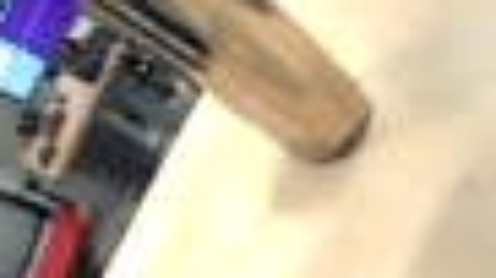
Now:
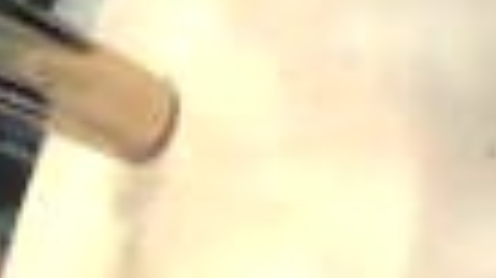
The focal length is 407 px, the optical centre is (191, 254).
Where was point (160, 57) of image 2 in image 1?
[347, 61]
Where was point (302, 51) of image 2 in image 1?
out of view
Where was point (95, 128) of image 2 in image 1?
[289, 120]
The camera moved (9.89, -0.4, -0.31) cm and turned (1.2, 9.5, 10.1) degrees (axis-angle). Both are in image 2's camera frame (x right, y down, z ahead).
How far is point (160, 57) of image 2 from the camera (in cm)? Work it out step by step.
Match in image 1: (347, 61)
Lens distortion: too large to triangulate
Estimated depth ≈ 46.4 cm
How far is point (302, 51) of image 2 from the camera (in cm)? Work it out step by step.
Match in image 1: out of view, so can't triangulate
Estimated depth ≈ 30.6 cm
